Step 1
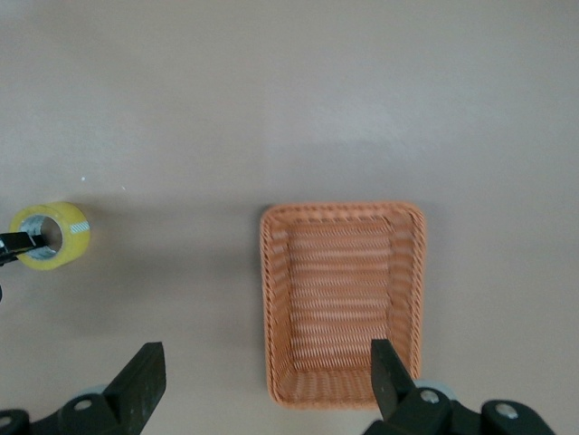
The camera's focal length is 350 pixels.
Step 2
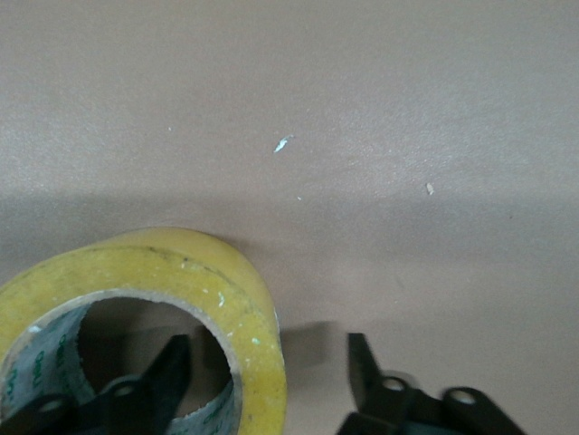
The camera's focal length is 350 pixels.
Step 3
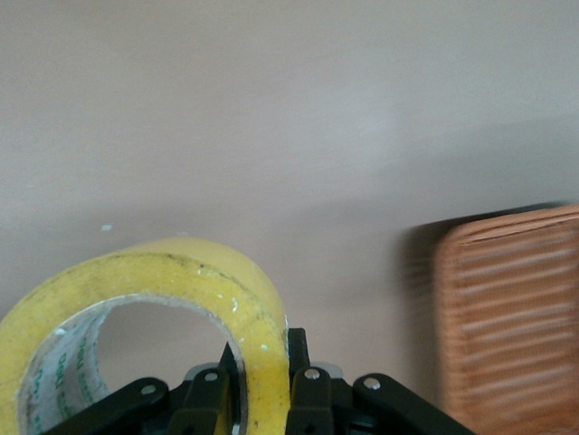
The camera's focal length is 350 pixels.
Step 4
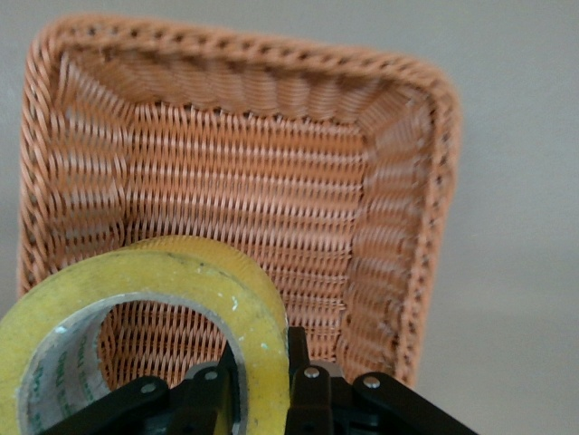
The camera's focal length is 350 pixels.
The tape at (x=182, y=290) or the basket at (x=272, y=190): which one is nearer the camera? the tape
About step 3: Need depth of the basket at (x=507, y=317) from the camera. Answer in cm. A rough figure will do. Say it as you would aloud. forty-two centimetres
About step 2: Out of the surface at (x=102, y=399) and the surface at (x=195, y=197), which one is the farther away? the surface at (x=195, y=197)
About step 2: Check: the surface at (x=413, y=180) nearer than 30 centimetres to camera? yep
